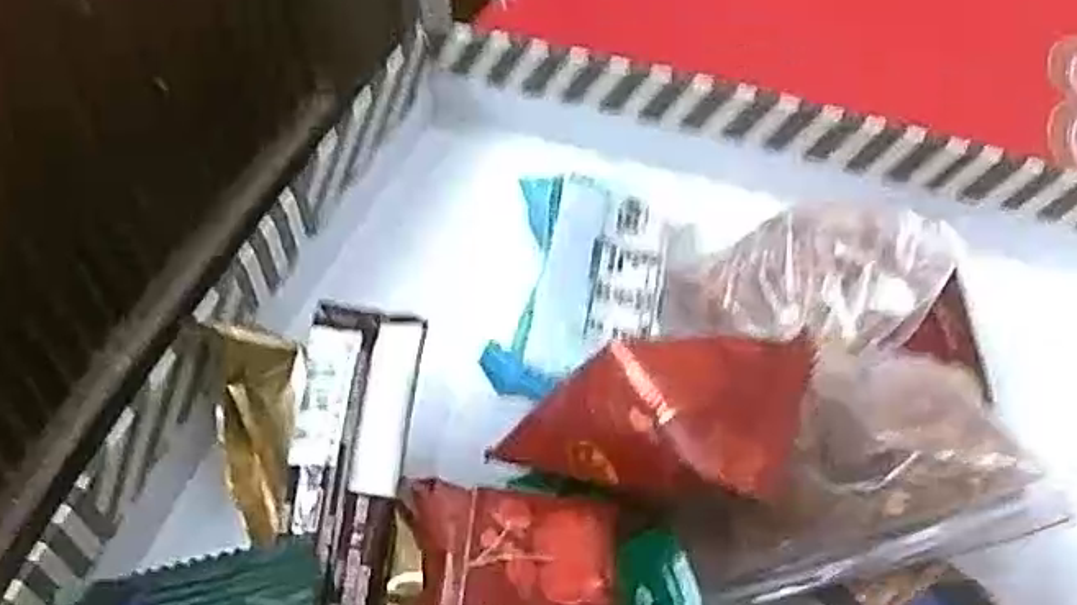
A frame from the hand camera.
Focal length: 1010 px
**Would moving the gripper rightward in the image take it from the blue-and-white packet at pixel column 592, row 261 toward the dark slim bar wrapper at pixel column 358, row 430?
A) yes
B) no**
B) no

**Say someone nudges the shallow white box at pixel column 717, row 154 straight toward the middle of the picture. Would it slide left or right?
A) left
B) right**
A) left

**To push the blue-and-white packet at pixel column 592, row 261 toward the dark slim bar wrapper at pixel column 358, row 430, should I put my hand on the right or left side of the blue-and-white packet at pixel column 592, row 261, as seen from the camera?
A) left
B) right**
B) right

